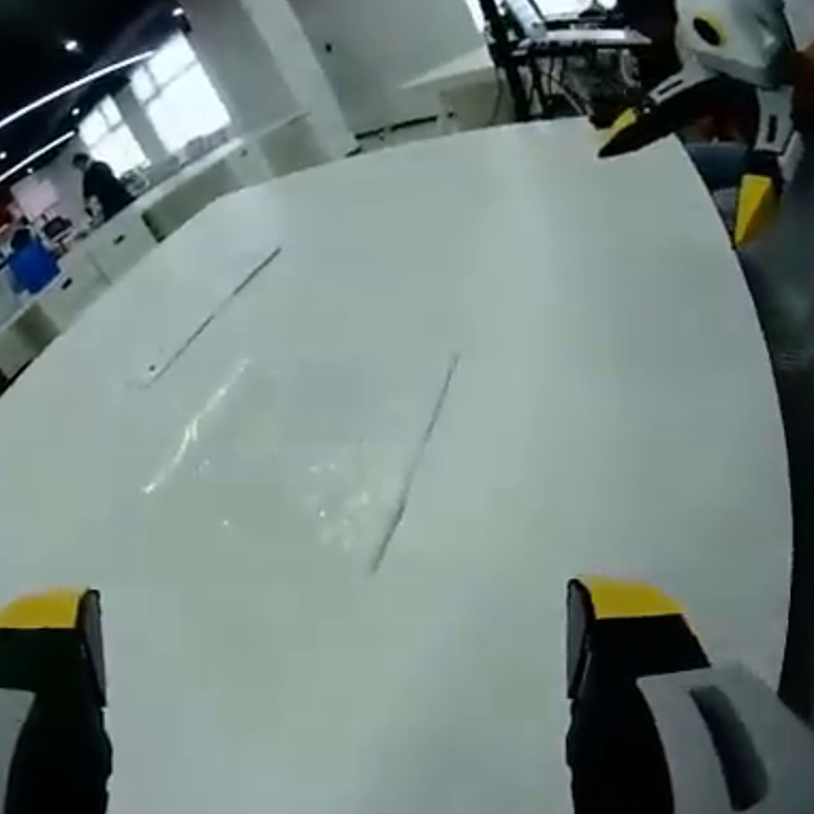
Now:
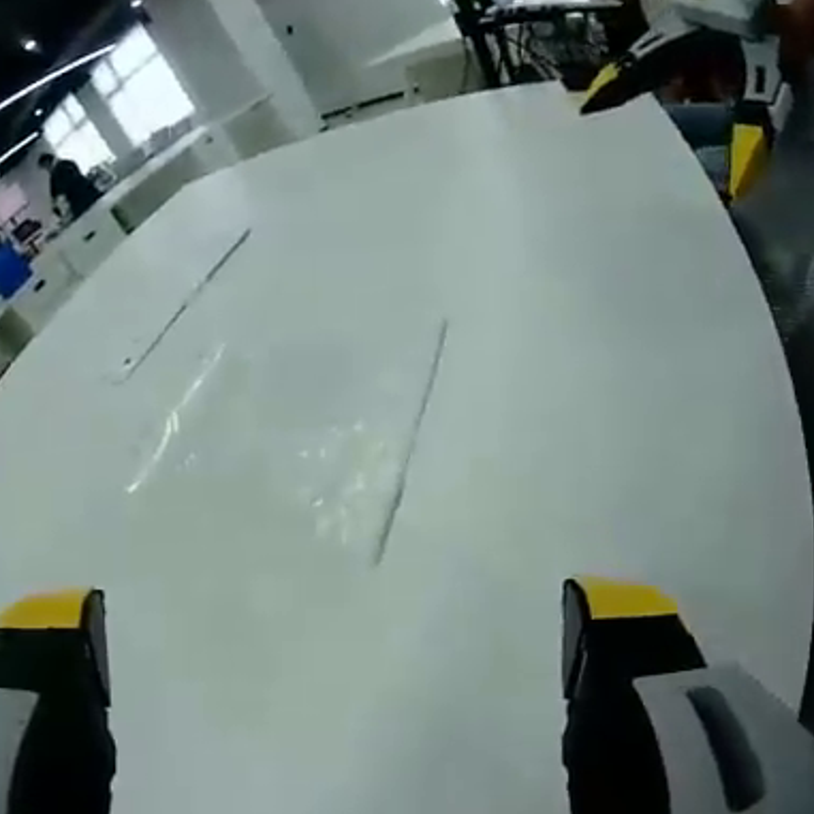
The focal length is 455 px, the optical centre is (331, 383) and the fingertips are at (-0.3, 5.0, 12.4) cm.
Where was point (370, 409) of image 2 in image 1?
[381, 428]
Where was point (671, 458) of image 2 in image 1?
[666, 481]
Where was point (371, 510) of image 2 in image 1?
[373, 523]
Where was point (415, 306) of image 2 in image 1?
[432, 332]
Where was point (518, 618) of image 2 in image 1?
[517, 632]
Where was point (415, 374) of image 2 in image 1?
[425, 398]
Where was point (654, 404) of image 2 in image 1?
[652, 433]
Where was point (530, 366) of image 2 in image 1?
[536, 394]
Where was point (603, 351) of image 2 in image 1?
[607, 383]
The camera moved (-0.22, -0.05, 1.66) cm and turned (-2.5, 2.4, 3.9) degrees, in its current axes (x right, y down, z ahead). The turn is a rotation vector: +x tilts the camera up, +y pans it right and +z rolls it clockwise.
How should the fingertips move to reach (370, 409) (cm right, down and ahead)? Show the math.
Match in image 1: (381, 428)
Lens distortion: small
Without the rotation = (381, 428) rotated by (2.5, -2.4, -3.9) degrees = (364, 405)
Disparity in x = 364 - 370 = -6 px, too small to triangulate
Estimated depth ≈ 29.1 cm
Right of the camera = (x - centre x) × depth / focal length = (370 - 331) × 29.1 / 455 = 2.5 cm
Down from the camera = (y - centre y) × depth / focal length = (409 - 383) × 29.1 / 455 = 1.7 cm
From the fingertips = (right, down, depth) - fingertips = (2.5, 1.7, 29.1) - (-0.3, 5.0, 12.4) = (2.8, -3.3, 16.7) cm
If I closed now, would that point be between the fingertips? no
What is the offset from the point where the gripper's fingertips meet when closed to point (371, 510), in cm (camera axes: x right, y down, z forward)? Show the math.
Match in image 1: (373, 523)
Lens distortion: too large to triangulate
Estimated depth ≈ 23.9 cm
Right of the camera ≈ 2.2 cm
Down from the camera ≈ 6.9 cm
From the fingertips = (right, down, depth) - fingertips = (2.2, 6.9, 23.9) - (-0.3, 5.0, 12.4) = (2.5, 1.9, 11.5) cm
If I closed now, would that point be between the fingertips? no
